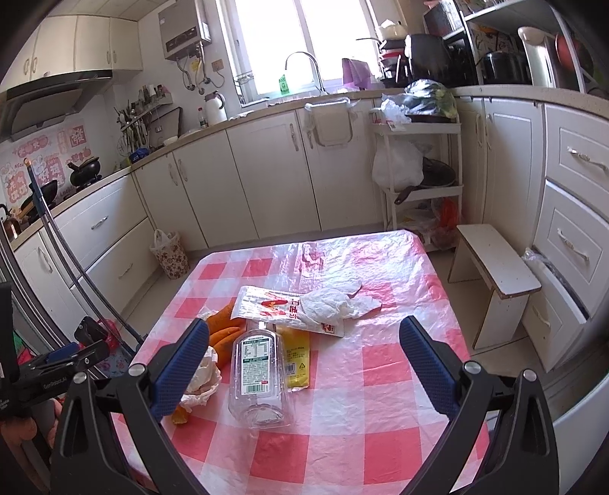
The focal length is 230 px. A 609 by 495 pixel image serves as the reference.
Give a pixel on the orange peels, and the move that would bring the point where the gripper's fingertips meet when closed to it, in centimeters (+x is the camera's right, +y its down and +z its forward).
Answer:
(222, 324), offset (-12.2, 6.5, 19.3)

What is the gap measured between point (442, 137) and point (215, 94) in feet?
4.64

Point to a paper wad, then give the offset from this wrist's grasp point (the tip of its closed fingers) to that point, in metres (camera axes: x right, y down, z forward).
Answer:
(204,375), offset (-0.121, 0.107, 0.106)

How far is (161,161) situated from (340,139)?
3.356 ft

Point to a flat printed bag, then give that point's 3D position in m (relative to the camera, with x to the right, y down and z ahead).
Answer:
(282, 310), at (-0.030, 0.073, 0.304)

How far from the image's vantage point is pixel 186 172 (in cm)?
115.6

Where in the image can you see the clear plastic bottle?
(259, 375)

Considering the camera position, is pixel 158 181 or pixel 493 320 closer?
pixel 493 320

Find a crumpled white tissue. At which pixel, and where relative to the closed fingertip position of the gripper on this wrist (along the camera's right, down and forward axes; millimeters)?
(335, 303), offset (40, 28, 181)

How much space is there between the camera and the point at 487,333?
0.53 meters

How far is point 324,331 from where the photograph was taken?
28.7 cm

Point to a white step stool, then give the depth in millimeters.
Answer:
(495, 270), 496 millimeters

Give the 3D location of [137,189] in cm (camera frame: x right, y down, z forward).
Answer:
(-109.8, -43.2, 121.4)

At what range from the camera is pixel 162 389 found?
0.202 feet

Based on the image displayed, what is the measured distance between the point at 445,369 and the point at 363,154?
109.1cm

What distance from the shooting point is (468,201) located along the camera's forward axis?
853 mm

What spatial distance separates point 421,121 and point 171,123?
5.462 ft

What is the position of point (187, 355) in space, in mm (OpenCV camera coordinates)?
(-50, 43, 85)

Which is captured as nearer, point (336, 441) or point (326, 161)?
point (336, 441)

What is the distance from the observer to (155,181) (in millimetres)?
1186

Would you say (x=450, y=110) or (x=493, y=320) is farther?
(x=450, y=110)

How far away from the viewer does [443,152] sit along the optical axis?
935 millimetres

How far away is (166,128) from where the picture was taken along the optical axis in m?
1.35
